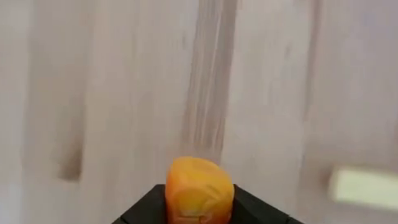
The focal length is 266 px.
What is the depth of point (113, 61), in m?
0.166
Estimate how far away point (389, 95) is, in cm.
14.1
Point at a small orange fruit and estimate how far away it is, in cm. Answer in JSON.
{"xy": [200, 201], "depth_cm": 8.8}
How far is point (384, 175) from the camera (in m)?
0.138
